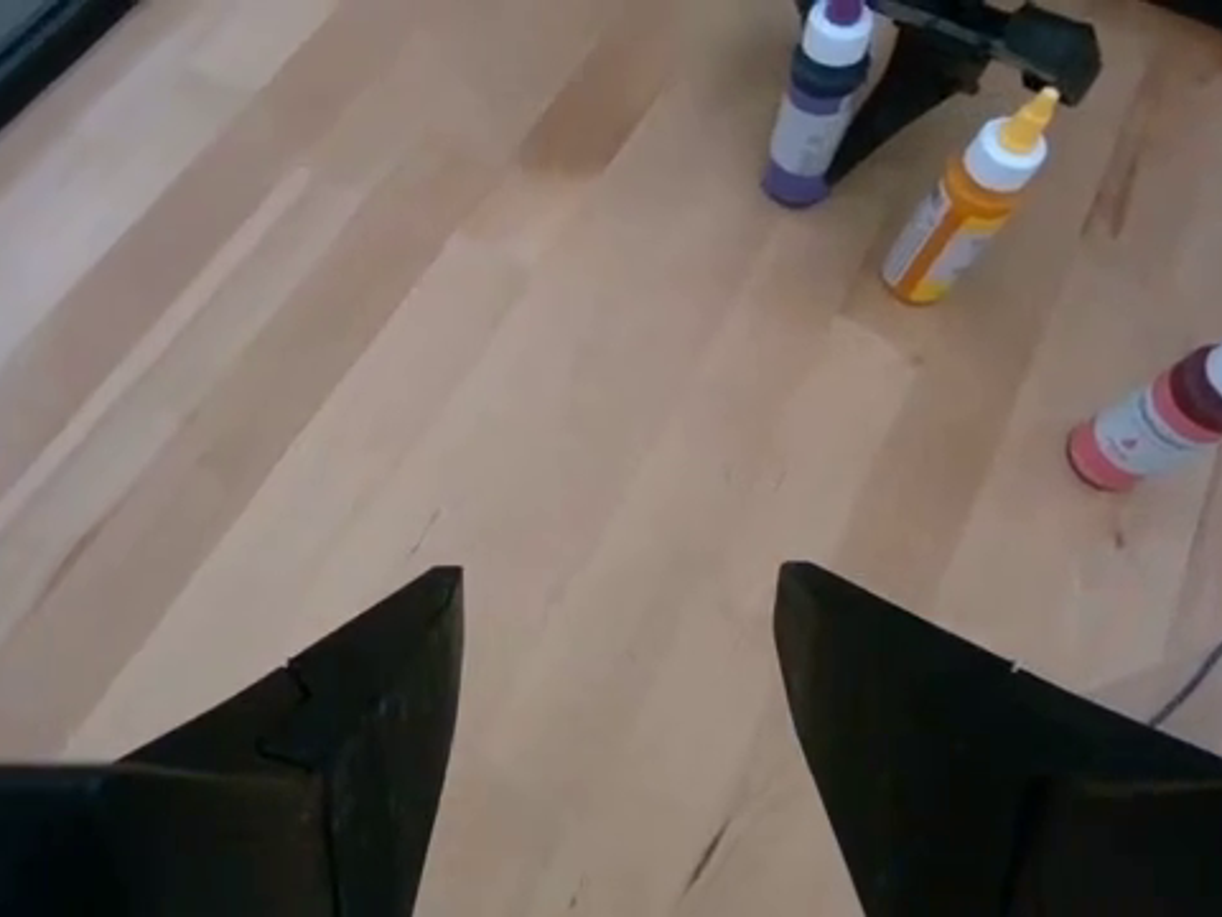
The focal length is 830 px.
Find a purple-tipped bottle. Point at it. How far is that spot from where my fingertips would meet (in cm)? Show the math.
Where the fingertips would meet: at (626, 611), depth ~ 11.0 cm
Purple-tipped bottle: at (833, 52), depth ~ 35.2 cm
Forward = object depth - fingertip depth = 35.2 - 11.0 = 24.2 cm
Right of the fingertips ~ 11.2 cm
Down from the fingertips ~ -19.7 cm
Distance = sqrt(forward**2 + right**2 + down**2) = sqrt(24.2**2 + 11.2**2 + (-19.7)**2) = 33.2 cm
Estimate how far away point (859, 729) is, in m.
0.084
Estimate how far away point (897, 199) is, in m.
0.434
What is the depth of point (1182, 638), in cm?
35.3
